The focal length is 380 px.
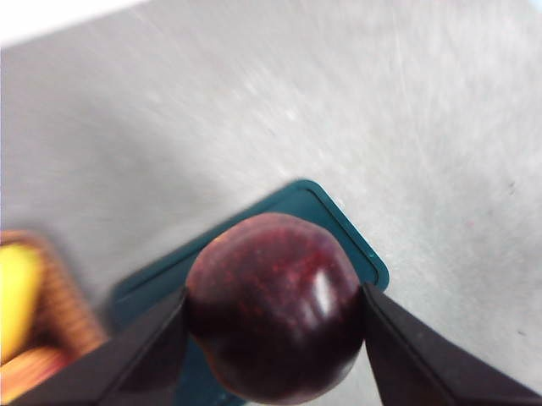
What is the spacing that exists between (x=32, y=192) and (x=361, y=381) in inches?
15.68

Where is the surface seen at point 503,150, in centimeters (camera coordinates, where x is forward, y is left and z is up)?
(54.5, -31.9, 7.6)

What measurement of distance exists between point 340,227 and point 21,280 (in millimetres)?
315

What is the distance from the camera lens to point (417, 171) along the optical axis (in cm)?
50.7

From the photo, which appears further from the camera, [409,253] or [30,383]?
[409,253]

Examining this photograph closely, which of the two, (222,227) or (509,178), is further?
(509,178)

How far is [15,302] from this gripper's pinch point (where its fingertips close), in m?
0.281

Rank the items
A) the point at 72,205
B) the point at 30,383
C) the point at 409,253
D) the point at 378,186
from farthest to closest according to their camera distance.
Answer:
the point at 378,186, the point at 409,253, the point at 72,205, the point at 30,383

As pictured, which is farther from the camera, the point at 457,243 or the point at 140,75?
the point at 140,75

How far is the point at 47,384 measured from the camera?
0.239 feet

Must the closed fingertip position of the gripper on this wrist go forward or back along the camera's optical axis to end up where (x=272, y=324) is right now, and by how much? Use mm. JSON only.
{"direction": "back", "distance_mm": 25}

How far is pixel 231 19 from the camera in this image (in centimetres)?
56.4

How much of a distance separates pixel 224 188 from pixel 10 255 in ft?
0.720

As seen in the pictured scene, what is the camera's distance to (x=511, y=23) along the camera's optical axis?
0.667m

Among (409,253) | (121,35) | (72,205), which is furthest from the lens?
(121,35)

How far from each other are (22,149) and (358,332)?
0.461 meters

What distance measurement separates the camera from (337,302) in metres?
0.102

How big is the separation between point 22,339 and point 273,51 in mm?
456

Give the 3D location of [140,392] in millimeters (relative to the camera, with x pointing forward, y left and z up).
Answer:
(85, 30, -42)

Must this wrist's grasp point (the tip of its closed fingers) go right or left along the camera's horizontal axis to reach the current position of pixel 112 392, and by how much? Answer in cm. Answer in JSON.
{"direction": "left", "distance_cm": 3.2}

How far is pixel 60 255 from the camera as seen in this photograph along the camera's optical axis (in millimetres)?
395

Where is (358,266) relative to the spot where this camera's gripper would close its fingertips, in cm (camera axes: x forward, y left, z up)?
(31.4, -9.1, -4.1)

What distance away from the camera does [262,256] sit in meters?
0.105

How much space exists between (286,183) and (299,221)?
350 millimetres

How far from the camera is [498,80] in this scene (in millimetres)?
603

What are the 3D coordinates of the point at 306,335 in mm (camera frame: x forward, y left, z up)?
(98, -8, -34)

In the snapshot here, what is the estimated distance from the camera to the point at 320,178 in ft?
1.578
